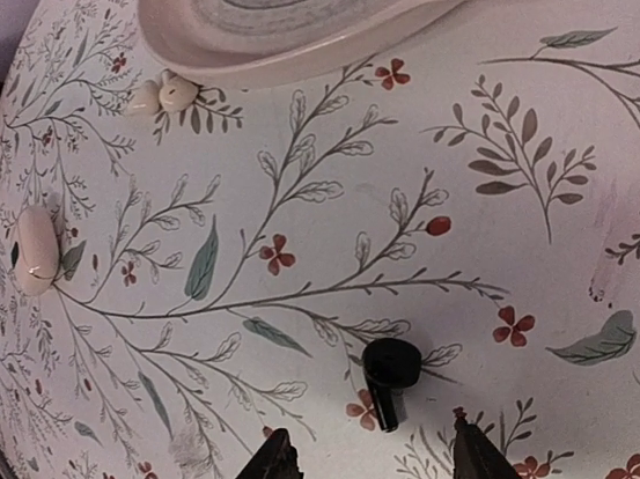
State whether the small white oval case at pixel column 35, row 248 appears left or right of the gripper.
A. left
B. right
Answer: A.
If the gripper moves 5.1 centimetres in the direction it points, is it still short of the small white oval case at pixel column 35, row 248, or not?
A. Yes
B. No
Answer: A.
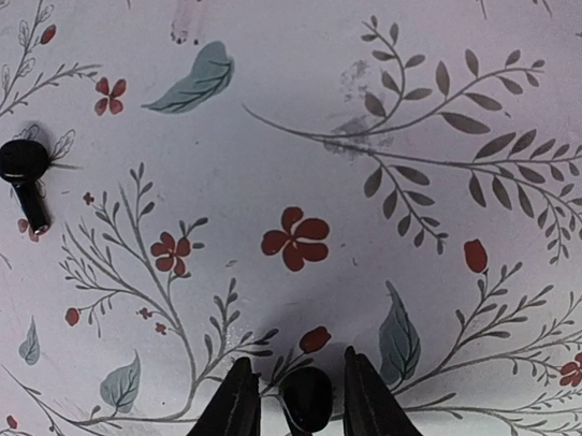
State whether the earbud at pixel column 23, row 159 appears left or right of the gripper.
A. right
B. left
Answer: B.
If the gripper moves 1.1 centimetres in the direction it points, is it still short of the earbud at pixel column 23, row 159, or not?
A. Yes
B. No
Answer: A.
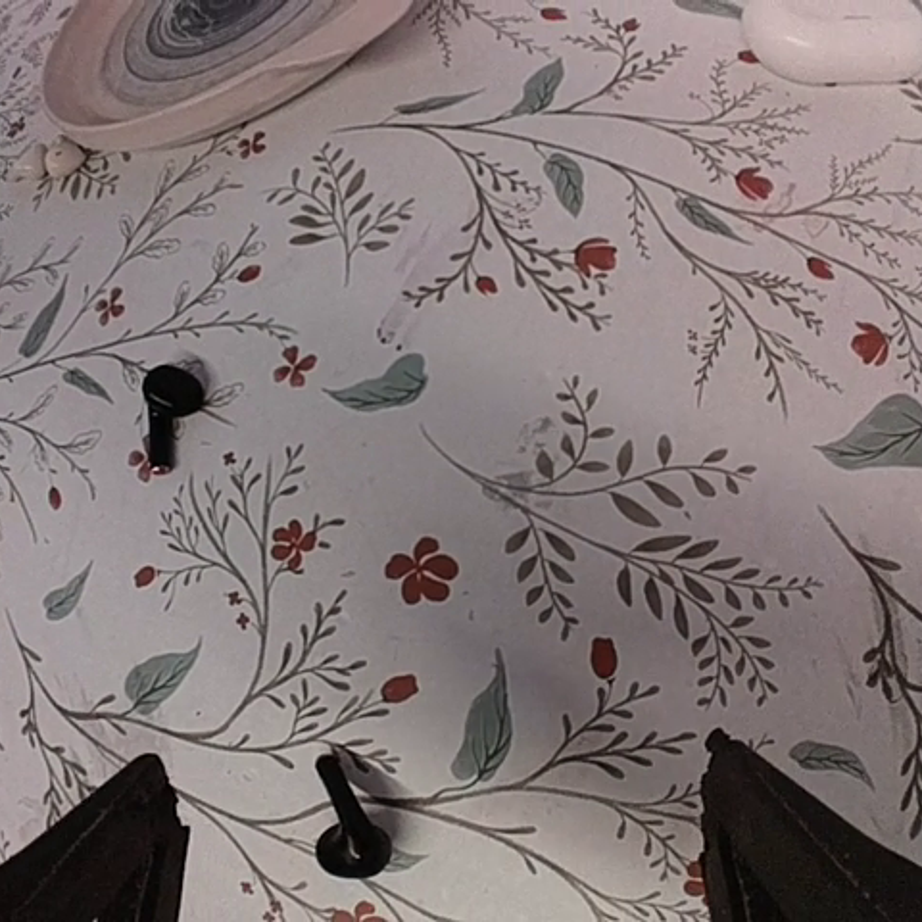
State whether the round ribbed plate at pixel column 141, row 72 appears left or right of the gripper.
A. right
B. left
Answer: B.
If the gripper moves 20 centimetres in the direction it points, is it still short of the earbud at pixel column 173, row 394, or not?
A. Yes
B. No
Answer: B.
